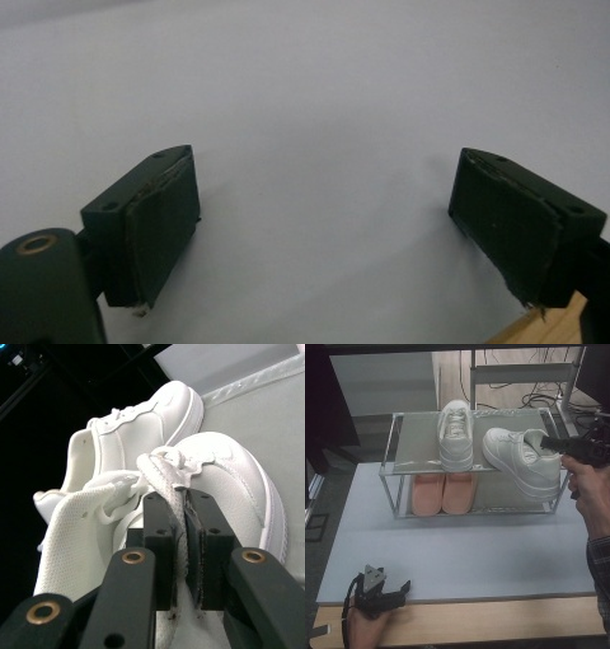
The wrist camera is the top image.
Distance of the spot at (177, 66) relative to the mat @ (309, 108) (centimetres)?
about 6.7 cm
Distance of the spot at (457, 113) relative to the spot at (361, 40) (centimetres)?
about 6.1 cm
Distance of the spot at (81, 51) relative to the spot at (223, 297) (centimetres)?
about 14.1 cm
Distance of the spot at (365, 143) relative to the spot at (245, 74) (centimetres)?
about 6.5 cm
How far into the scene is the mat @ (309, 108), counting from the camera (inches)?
about 5.2 in
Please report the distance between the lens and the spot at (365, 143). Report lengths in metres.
about 0.123 m
